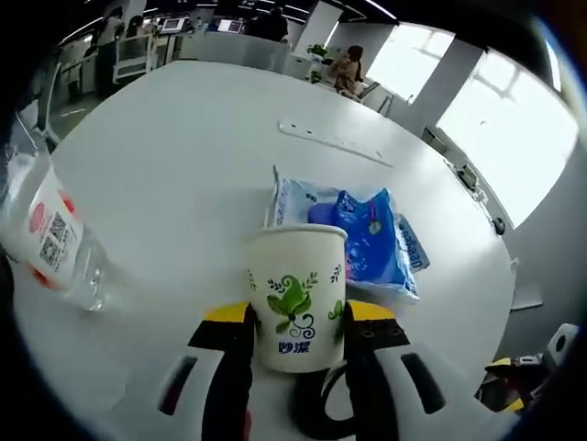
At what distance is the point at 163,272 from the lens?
123mm

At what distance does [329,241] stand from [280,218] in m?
0.092

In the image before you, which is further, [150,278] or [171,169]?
[171,169]

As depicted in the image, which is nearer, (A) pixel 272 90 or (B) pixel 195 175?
(B) pixel 195 175

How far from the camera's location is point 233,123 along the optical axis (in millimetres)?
285

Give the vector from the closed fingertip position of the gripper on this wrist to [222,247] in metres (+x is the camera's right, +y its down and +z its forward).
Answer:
(-0.064, -0.025, 0.034)

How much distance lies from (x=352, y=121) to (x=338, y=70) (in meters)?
2.093

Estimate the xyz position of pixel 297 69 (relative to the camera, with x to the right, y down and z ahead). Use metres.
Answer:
(-0.021, -2.220, 2.262)

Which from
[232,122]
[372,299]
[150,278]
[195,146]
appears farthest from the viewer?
[232,122]

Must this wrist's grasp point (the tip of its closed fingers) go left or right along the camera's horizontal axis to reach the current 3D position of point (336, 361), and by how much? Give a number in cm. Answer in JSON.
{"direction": "right", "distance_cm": 2.4}

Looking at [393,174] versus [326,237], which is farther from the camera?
[393,174]

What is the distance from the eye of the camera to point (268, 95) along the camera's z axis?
0.430 meters

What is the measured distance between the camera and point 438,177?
62.8 cm

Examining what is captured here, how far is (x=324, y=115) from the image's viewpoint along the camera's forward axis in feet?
1.531

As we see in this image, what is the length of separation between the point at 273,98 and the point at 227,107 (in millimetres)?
162

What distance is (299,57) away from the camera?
2117 mm

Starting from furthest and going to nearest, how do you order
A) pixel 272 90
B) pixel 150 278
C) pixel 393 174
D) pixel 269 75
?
pixel 269 75
pixel 272 90
pixel 393 174
pixel 150 278

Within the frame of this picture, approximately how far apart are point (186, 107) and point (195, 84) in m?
0.171

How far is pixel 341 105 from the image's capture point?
0.638m

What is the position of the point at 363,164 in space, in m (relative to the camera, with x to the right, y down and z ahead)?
(0.129, -0.107, 0.362)

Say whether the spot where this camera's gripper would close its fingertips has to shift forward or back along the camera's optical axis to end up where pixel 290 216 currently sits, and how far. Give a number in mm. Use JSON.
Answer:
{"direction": "forward", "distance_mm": 74}

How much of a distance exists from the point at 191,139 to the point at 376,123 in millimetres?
707

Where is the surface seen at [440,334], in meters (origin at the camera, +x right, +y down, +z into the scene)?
(0.199, 0.163, 0.180)

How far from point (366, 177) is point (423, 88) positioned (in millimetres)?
3225

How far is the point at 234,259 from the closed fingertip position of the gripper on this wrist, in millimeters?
63

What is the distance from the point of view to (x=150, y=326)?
0.308 feet

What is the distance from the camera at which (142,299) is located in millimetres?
103
